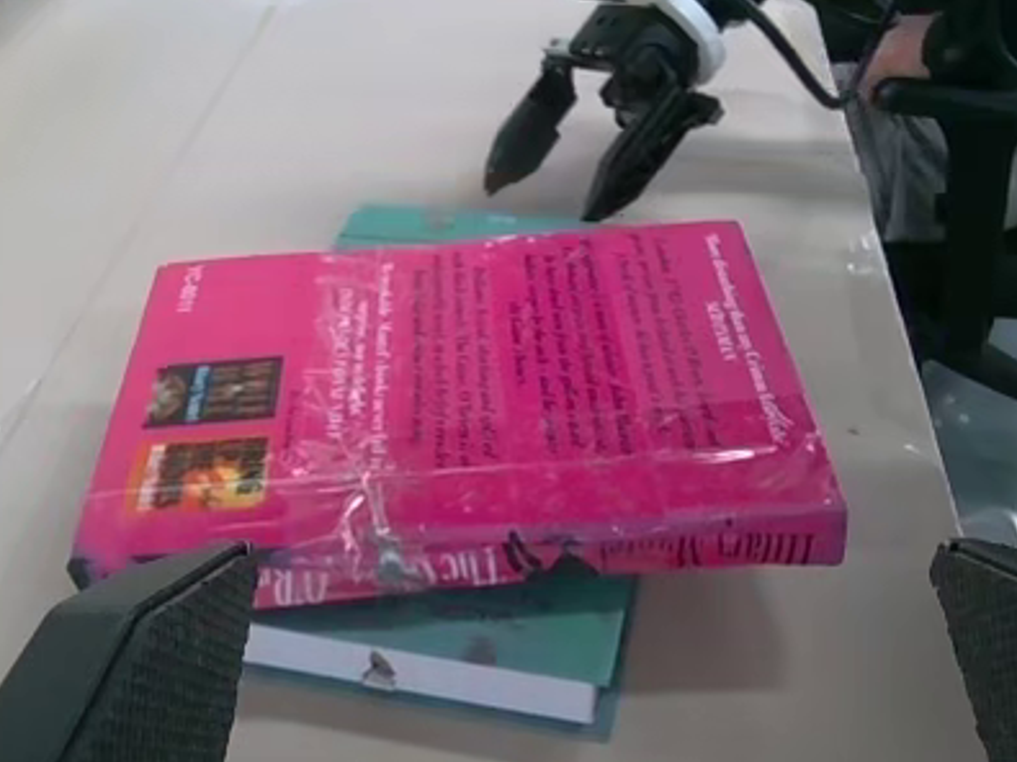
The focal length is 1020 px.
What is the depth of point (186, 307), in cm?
35.8
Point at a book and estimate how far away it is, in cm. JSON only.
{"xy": [459, 413], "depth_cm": 31.2}
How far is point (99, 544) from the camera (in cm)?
28.8
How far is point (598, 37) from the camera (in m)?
0.457
